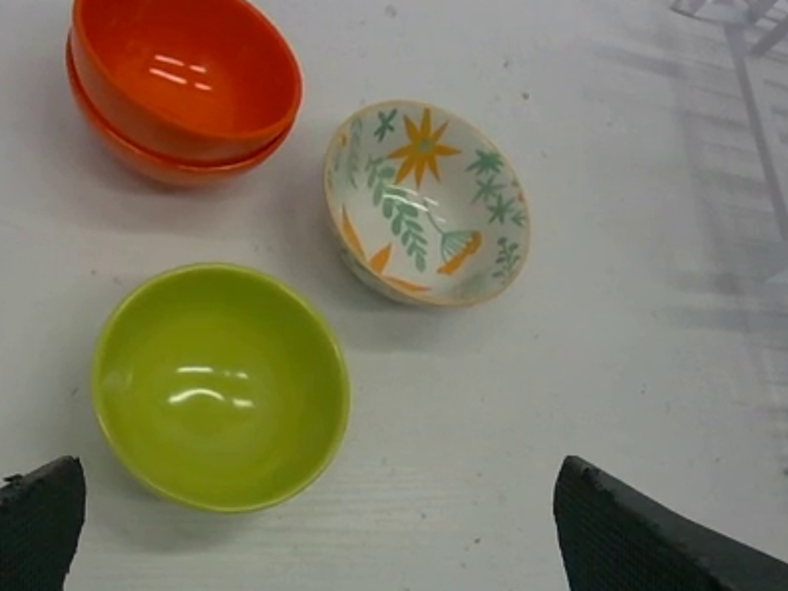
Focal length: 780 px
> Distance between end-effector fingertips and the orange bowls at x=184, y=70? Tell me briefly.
32.6 cm.
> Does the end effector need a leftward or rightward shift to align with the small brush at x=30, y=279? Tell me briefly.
No small brush in view, so I can't say.
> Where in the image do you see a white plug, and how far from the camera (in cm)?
I don't see any white plug in this image.
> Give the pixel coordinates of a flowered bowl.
x=424, y=201
